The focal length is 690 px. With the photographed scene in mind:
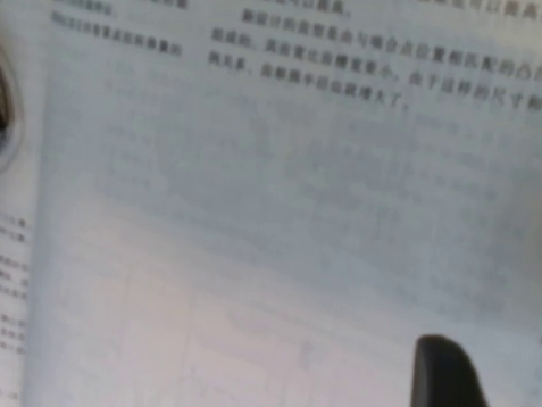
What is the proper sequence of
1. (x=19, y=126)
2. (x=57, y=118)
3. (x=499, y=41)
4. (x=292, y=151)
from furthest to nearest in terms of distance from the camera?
(x=19, y=126) > (x=57, y=118) > (x=292, y=151) > (x=499, y=41)

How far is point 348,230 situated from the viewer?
0.484ft

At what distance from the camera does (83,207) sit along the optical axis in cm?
19.1

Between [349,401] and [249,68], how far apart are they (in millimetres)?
78

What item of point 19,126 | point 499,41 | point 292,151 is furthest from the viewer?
point 19,126

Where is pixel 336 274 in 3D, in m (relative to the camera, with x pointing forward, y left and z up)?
(0.150, -0.014, -0.016)

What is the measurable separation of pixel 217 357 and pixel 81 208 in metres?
0.058

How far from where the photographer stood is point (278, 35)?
0.150 metres

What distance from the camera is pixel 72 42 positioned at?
0.188 m

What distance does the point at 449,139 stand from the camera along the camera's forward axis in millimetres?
134

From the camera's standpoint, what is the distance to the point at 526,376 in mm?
132

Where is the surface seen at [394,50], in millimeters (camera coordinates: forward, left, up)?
(137, -25, 30)

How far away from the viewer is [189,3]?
0.162 meters

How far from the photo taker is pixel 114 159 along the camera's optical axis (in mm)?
182

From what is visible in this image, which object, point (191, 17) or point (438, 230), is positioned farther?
point (191, 17)

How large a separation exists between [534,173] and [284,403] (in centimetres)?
7.8

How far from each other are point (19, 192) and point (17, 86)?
3.4 cm

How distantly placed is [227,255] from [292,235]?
19 millimetres

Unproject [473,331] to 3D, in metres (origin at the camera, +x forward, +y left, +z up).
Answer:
(0.136, -0.040, -0.025)

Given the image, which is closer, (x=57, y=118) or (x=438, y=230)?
(x=438, y=230)

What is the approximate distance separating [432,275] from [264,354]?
0.047 m

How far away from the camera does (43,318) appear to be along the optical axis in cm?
20.7

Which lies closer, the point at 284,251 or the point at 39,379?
the point at 284,251
